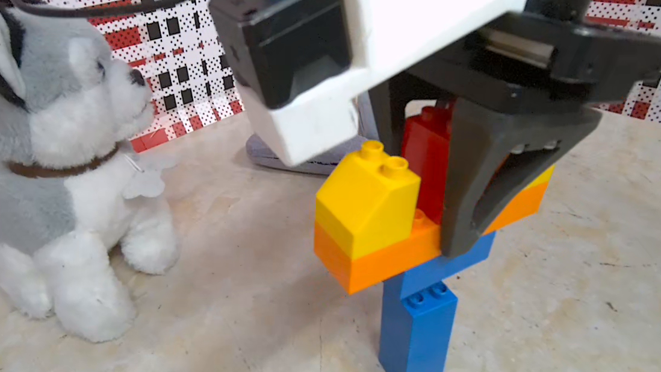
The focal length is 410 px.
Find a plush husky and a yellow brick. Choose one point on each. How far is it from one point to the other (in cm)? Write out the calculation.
Plush husky: pixel (64, 105), depth ≈ 26.7 cm
Yellow brick: pixel (365, 201), depth ≈ 16.5 cm
Gap in the image plane ≈ 19.1 cm
Depth gap = 26.7 − 16.5 = 10.2 cm
Distance = √(gap in the image plane² + depth gap²) = √(19.1² + 10.2²) = 21.7 cm
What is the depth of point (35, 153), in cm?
27.6
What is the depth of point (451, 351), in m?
0.298
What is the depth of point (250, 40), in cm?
10.5
